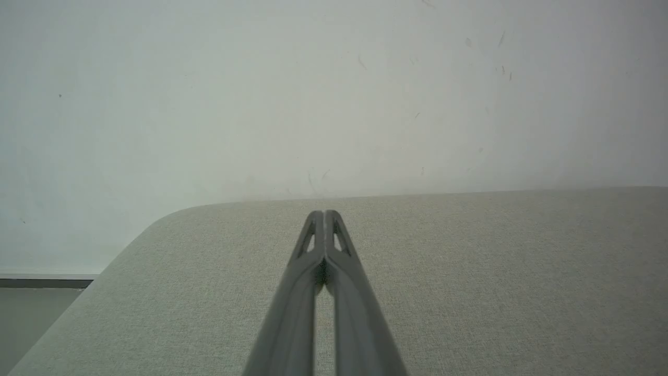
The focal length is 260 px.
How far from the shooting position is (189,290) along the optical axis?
0.301 m

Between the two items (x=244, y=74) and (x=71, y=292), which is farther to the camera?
(x=71, y=292)

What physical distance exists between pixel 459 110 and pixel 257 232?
45.3 cm

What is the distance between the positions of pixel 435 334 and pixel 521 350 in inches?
2.60

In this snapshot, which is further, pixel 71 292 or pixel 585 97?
pixel 71 292

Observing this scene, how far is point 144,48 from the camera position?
17.55 inches

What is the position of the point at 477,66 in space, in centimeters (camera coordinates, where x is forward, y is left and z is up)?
(48.1, -27.6, 21.7)

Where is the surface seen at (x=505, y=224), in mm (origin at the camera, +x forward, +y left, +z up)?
(325, -222, -57)

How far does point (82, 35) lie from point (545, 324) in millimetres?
769

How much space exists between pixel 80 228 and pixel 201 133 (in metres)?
0.455

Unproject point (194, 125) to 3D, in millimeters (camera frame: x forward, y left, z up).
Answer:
(516, 281, 112)

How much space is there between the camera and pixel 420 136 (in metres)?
0.547

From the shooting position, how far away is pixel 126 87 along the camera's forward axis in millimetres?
476

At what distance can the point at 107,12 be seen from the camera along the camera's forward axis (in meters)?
0.417

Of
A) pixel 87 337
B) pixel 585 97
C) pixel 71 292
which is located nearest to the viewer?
pixel 87 337

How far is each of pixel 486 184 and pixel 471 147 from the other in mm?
113

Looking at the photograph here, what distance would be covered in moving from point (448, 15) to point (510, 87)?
195mm

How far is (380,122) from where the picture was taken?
528 millimetres

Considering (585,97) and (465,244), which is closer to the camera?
(465,244)

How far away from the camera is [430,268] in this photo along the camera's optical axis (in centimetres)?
28.1

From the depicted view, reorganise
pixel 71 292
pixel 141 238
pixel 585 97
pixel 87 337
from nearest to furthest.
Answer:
pixel 87 337 < pixel 141 238 < pixel 585 97 < pixel 71 292

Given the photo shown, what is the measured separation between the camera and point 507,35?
0.456 m

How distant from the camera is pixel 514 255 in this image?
280mm
